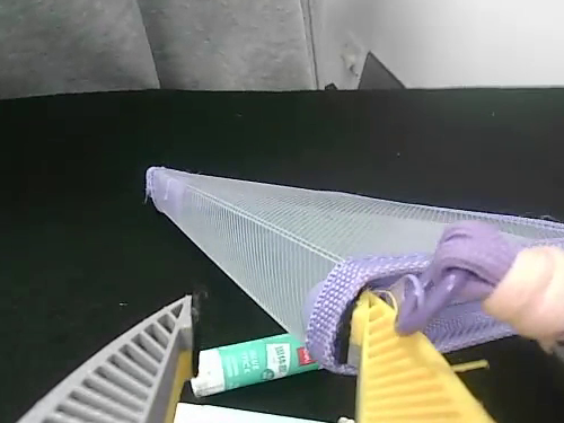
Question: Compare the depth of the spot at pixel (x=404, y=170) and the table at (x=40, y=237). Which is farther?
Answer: the spot at pixel (x=404, y=170)

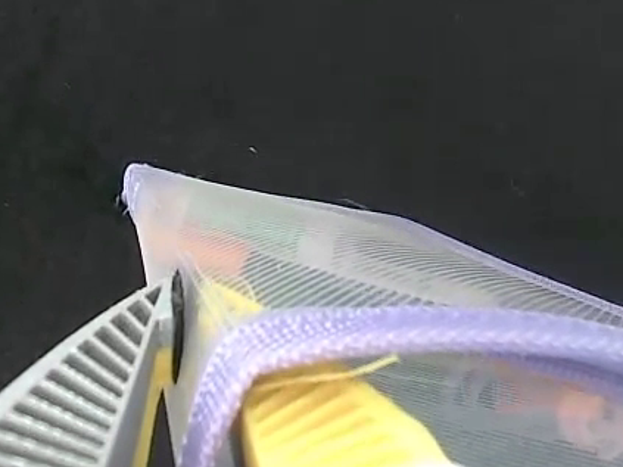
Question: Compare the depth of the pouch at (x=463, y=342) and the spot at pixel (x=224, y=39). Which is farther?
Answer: the spot at pixel (x=224, y=39)

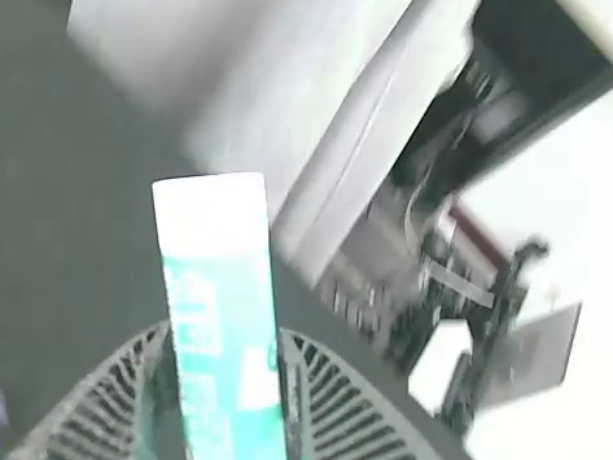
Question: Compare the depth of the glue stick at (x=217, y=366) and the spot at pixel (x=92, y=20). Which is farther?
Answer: the spot at pixel (x=92, y=20)

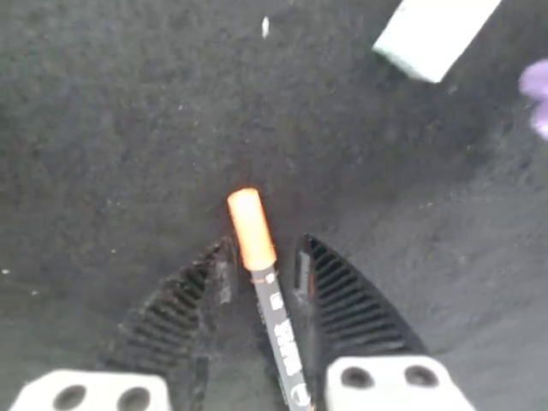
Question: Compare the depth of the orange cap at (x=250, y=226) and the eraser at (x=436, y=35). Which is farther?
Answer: the orange cap

